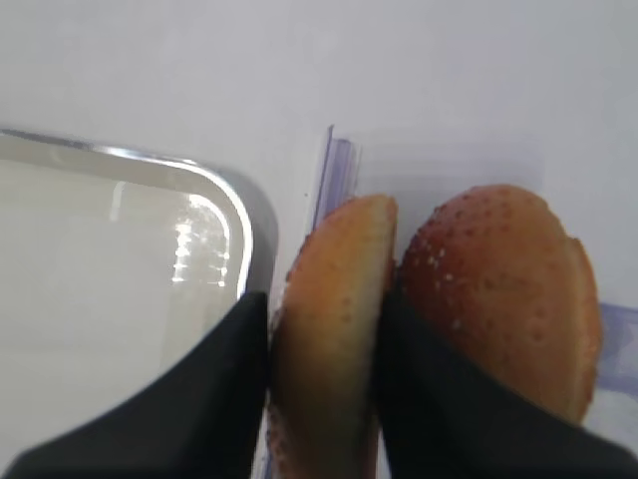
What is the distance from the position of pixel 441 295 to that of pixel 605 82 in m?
0.145

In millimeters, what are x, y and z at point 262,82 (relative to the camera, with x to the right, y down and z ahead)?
(-25, -59, 202)

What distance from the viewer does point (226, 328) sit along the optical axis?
0.097m

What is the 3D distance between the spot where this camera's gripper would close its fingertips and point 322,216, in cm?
8.2

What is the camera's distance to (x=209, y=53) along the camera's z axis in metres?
0.201

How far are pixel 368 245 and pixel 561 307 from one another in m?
0.042

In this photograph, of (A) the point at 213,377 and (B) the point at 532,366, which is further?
(B) the point at 532,366

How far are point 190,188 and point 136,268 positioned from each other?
0.040 metres

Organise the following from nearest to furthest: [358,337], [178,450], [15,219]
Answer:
[178,450] < [358,337] < [15,219]

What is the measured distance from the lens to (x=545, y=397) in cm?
10.0

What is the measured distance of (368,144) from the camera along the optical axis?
20.2 cm

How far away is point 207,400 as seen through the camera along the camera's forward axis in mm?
71

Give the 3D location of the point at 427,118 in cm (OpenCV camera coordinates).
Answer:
(4.4, -4.4, 20.2)

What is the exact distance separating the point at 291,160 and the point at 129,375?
0.354ft

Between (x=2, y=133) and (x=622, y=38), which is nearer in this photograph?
(x=2, y=133)

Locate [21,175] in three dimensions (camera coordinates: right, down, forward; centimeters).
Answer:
(-12.0, -2.0, 19.6)

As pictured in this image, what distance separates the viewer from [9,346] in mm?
194

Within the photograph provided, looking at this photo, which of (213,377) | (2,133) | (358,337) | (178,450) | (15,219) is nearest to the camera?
(178,450)

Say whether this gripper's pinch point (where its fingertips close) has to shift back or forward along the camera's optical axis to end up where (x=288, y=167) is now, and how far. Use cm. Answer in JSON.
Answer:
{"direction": "forward", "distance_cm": 7.9}

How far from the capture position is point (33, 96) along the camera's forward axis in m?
0.199

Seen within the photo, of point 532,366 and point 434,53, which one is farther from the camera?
point 434,53

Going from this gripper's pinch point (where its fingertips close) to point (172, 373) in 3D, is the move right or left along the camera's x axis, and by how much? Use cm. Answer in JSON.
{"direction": "left", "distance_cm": 2.4}

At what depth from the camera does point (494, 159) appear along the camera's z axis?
0.202 meters

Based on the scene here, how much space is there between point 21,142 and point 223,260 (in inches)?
3.30

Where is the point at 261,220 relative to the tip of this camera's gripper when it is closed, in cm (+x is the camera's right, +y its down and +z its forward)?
(-2.4, -2.7, 7.7)

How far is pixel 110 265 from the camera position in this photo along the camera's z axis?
0.196m

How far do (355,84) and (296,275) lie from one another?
0.379 ft
